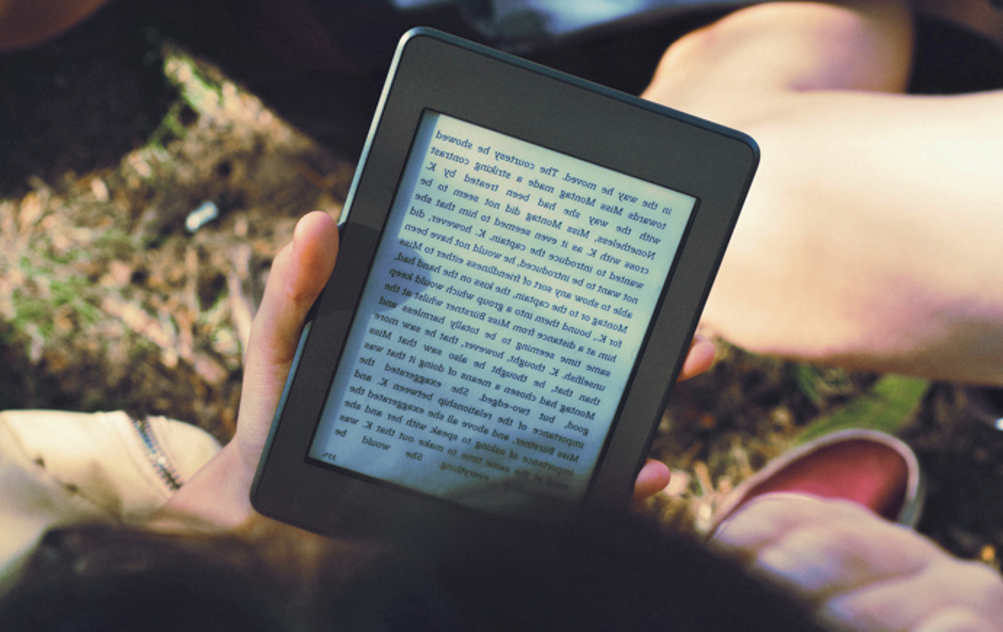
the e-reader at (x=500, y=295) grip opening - 11.9 centimetres
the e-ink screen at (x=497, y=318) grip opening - 8.8 centimetres
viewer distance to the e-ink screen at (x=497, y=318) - 20.6 centimetres
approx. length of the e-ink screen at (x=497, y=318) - 12.5 centimetres
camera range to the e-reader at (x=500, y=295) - 20.4 centimetres
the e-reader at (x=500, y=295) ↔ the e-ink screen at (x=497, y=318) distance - 0.7 centimetres
